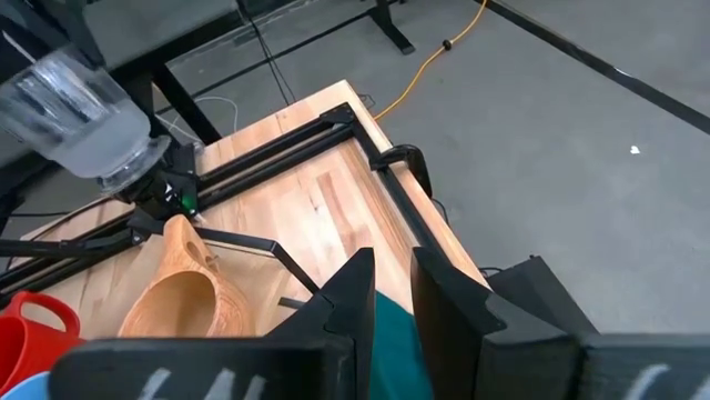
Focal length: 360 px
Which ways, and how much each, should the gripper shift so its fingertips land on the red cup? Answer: left: 10.3 in / down: 5.6 in / forward: 4.7 in
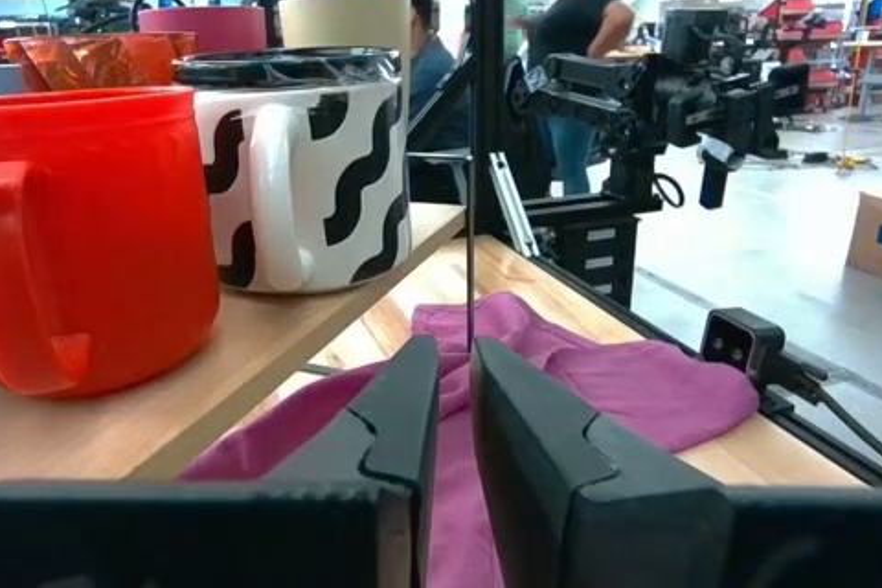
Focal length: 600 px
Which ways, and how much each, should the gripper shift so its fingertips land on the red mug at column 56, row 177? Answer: left: 4.0 in / up: 0.9 in / forward: 2.1 in
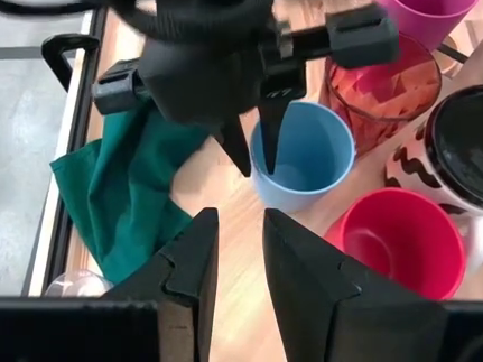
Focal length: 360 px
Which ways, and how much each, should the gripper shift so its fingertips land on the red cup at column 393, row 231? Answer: right: 5.7 in / down: 4.1 in / forward: 6.9 in
